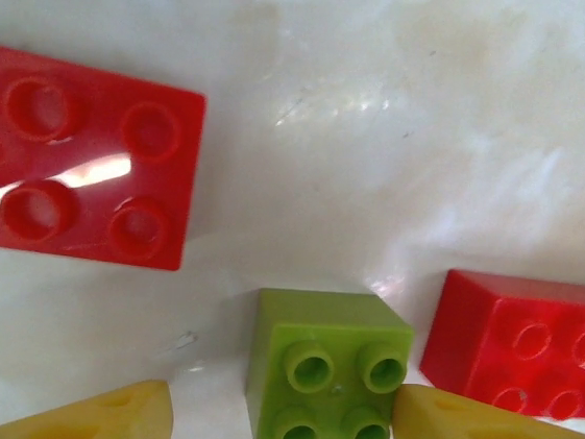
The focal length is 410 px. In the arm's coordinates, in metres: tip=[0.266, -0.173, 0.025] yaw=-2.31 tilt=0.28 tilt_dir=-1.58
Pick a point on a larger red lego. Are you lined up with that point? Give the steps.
Larger red lego: pixel (75, 156)
Spot straight below the gripper: (282, 403)
Error right in the picture ≈ -0.035 m
Error up in the picture ≈ 0.055 m
Picture right, in the arm's axes = (cos(yaw), sin(yaw)) = (cos(-2.31), sin(-2.31)) = (-0.674, -0.739)
Picture up, in the arm's axes = (-sin(yaw), cos(yaw)) = (0.739, -0.674)
Move = error right * picture right + error up * picture up = -0.035 * (-0.674, -0.739) + 0.055 * (0.739, -0.674) = (0.064, -0.011) m
New position = tip + move = (0.266, -0.173) + (0.064, -0.011) = (0.330, -0.184) m
Length of the move = sqrt(0.064^2 + (-0.011)^2) = 0.065 m
Lined up (within 0.02 m)? 0.065 >= 0.02, so no
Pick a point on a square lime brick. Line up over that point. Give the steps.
Square lime brick: pixel (328, 351)
Spot straight below the gripper: (282, 403)
Error right in the picture ≈ 0.009 m
Error up in the picture ≈ 0.015 m
Picture right, in the arm's axes = (cos(yaw), sin(yaw)) = (cos(-2.31), sin(-2.31)) = (-0.674, -0.739)
Picture up, in the arm's axes = (-sin(yaw), cos(yaw)) = (0.739, -0.674)
Move = error right * picture right + error up * picture up = 0.009 * (-0.674, -0.739) + 0.015 * (0.739, -0.674) = (0.005, -0.017) m
New position = tip + move = (0.266, -0.173) + (0.005, -0.017) = (0.271, -0.190) m
Length of the move = sqrt(0.005^2 + (-0.017)^2) = 0.018 m
Lined up before moving (within 0.02 m)? 0.018 < 0.02, so yes
